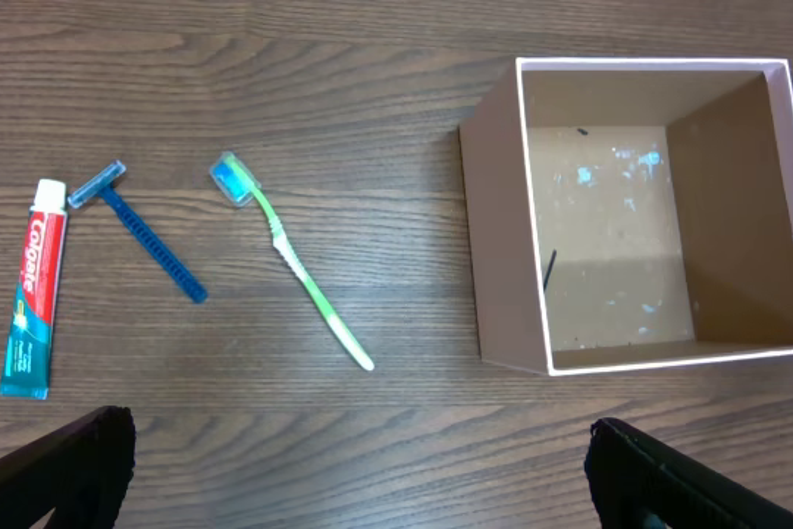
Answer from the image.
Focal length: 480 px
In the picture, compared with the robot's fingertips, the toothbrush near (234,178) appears higher.
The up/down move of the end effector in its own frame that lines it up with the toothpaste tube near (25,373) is 5 inches down.
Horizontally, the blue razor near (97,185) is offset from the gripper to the left.
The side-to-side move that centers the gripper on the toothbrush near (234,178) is 3 inches left.
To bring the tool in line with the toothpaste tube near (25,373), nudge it left.
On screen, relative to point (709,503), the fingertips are higher.
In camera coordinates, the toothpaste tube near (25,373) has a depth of 12 inches.
